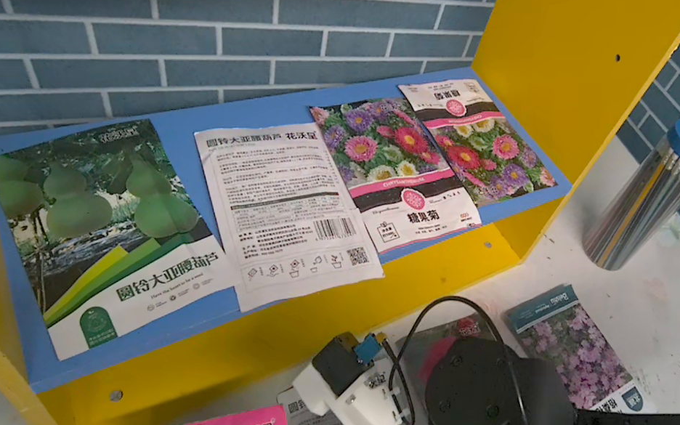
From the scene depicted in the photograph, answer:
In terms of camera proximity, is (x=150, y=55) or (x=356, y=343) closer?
(x=356, y=343)

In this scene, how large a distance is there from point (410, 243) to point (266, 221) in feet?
0.39

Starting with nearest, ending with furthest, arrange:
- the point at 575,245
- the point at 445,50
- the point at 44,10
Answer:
the point at 44,10, the point at 575,245, the point at 445,50

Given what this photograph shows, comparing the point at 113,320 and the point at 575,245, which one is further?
the point at 575,245

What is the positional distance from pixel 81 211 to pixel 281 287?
148mm

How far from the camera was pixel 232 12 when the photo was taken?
56.2 cm

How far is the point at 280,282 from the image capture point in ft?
1.22

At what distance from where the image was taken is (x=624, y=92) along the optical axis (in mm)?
424

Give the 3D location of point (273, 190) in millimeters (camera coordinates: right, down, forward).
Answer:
(-51, -15, 420)

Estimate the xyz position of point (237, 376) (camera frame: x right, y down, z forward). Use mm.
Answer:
(-89, 142, 467)

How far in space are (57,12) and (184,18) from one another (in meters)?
0.11

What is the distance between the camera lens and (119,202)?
391 millimetres

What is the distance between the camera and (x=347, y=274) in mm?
383

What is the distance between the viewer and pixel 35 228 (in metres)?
0.37

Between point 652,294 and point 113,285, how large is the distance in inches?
25.03

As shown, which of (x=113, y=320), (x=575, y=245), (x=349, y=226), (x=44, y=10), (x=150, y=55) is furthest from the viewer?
(x=575, y=245)

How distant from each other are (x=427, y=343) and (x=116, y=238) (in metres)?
0.31

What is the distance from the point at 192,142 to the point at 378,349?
0.769ft

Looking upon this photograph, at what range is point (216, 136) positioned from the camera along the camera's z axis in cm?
44.9

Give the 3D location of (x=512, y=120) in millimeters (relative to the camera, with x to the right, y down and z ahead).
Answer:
(201, -98, 541)

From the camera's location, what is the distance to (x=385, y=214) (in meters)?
0.42

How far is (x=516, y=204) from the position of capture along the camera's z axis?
1.526 ft

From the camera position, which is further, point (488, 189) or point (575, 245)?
point (575, 245)
